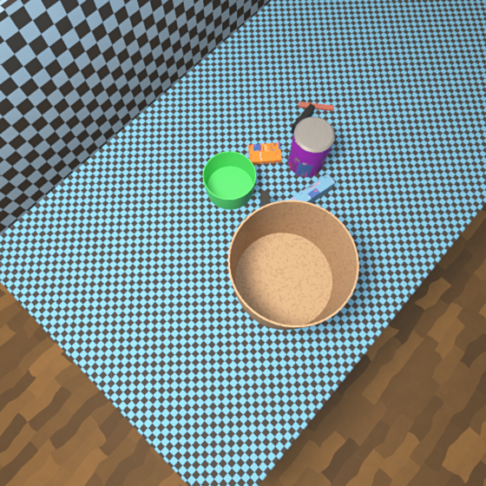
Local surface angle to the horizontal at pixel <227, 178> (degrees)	0
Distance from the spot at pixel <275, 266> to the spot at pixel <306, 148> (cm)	22.6
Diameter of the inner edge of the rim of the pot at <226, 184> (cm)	9.8
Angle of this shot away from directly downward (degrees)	16
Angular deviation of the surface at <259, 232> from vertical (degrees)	3
